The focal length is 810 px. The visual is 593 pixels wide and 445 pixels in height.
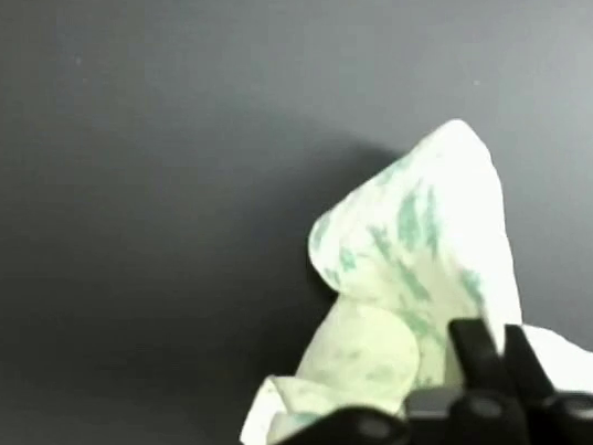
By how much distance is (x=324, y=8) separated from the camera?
287 mm

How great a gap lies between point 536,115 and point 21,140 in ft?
0.600

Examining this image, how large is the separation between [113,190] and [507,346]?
0.185m

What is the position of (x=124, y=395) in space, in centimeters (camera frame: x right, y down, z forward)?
(-6.5, 6.6, 30.6)

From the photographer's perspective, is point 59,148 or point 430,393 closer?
point 430,393

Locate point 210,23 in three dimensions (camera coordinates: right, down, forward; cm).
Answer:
(-2.9, -6.8, 28.9)

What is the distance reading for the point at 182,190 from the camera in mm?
296

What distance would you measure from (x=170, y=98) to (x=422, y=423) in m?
0.192

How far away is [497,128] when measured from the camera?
290 millimetres

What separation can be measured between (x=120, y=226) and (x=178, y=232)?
0.021m

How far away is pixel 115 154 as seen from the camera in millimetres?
296

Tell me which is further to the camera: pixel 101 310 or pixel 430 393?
pixel 101 310

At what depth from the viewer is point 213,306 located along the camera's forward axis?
301 millimetres

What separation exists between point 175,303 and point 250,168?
2.25 inches

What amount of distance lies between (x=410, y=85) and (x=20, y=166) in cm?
14.2

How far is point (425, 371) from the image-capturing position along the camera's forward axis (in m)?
0.225

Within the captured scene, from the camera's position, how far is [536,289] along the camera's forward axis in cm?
29.6

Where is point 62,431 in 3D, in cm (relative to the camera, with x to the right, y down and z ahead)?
(-8.9, 8.0, 30.9)

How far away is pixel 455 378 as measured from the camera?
0.149 metres

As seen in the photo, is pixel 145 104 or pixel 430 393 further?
pixel 145 104

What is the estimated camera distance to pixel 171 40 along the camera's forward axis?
29.1 cm
